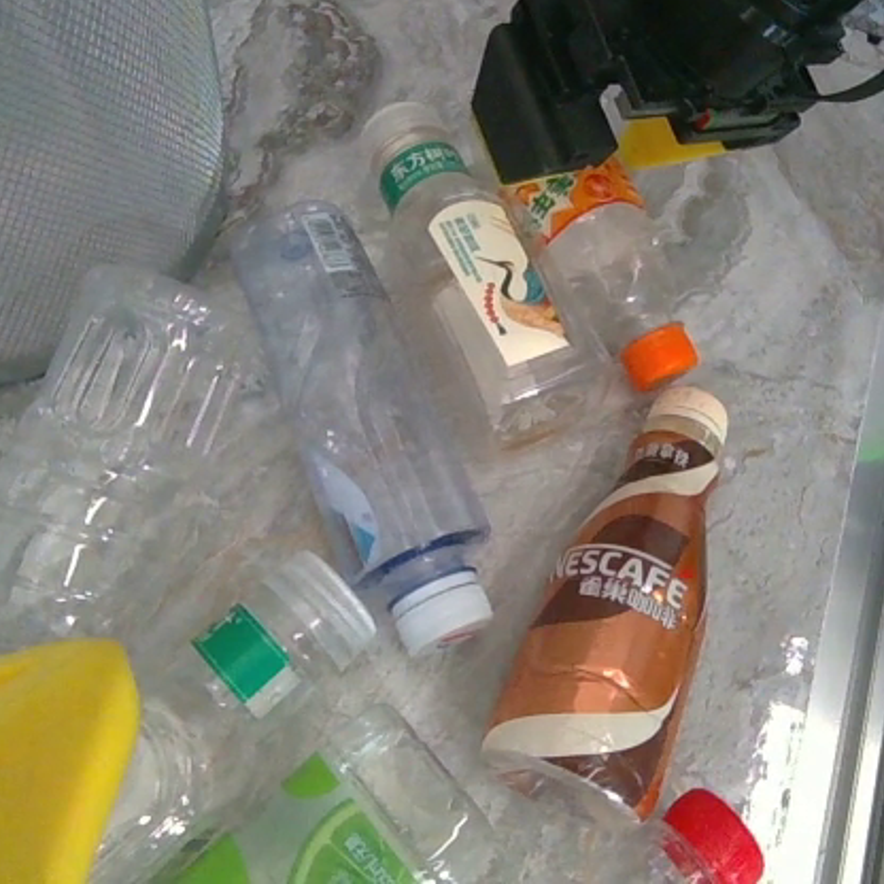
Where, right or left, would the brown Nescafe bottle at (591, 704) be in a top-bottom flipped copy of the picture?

Right

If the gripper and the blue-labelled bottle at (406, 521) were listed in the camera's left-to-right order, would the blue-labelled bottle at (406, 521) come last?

No

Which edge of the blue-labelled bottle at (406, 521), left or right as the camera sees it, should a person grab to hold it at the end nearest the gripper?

Right

